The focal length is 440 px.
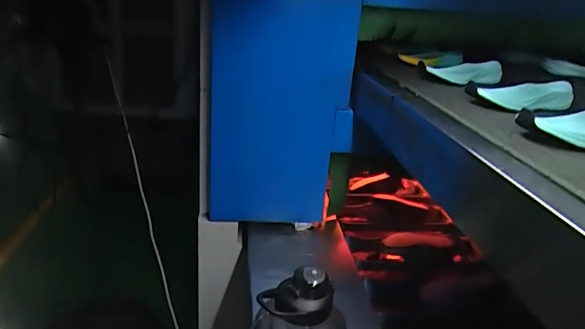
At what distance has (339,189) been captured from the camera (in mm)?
1178

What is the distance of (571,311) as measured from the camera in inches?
22.61

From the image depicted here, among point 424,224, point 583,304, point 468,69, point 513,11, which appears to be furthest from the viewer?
point 424,224

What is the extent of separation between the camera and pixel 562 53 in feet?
3.897

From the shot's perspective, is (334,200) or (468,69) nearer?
(468,69)

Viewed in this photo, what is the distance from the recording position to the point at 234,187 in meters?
1.479

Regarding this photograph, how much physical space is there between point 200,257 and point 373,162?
0.528 meters

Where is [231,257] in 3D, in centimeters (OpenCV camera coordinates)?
(-16.2, 24.5, 118.0)

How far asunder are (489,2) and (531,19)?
14.0cm

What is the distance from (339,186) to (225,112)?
0.348 metres

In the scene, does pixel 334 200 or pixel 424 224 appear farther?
pixel 424 224

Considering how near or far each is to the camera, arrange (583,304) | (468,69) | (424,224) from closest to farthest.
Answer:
(583,304)
(468,69)
(424,224)

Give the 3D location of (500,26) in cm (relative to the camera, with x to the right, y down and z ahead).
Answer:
(53.6, -35.4, 114.4)

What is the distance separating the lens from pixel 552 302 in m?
0.591

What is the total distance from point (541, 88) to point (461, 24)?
1.438 ft

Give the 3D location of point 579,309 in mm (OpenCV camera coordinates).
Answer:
(364, 184, 564)

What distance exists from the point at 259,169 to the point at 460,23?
0.696 m

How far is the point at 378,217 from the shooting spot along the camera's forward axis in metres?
1.391

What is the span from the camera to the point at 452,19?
109.8cm

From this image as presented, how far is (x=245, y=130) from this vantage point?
117.8cm

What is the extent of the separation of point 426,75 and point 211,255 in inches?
27.92

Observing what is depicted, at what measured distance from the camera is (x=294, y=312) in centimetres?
56.9

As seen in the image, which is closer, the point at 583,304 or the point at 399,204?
the point at 583,304
